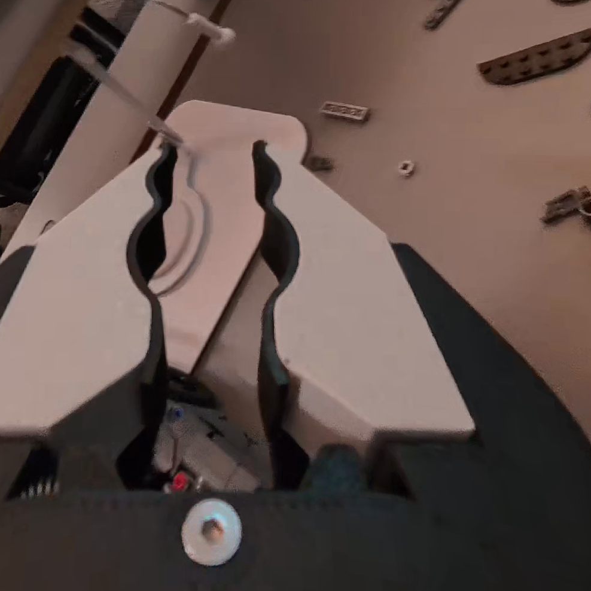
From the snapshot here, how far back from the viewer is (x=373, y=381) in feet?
0.246

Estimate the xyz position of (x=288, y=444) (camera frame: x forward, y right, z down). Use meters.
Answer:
(0.248, -0.006, 0.066)

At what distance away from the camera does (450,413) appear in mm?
73

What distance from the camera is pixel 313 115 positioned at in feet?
0.982

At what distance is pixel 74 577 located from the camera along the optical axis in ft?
0.162

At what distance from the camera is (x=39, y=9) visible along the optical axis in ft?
0.573

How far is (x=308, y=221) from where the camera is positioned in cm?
10.1

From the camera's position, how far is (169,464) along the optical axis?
216mm

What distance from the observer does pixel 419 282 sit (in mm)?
91

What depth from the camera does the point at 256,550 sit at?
5.4 centimetres

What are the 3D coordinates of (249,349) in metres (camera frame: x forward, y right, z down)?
(0.279, -0.028, 0.027)

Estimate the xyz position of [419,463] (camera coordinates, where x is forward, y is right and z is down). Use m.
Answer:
(0.068, 0.014, 0.019)
